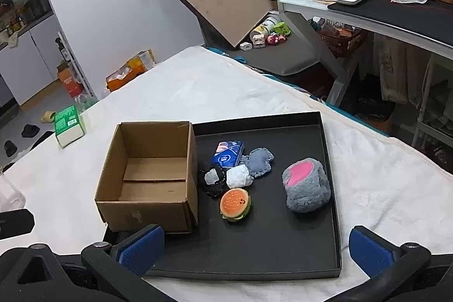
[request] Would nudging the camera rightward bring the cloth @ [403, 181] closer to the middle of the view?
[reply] Yes.
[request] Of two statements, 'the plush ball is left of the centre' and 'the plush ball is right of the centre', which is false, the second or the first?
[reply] The first.
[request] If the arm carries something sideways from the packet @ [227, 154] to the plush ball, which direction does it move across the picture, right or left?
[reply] Right.
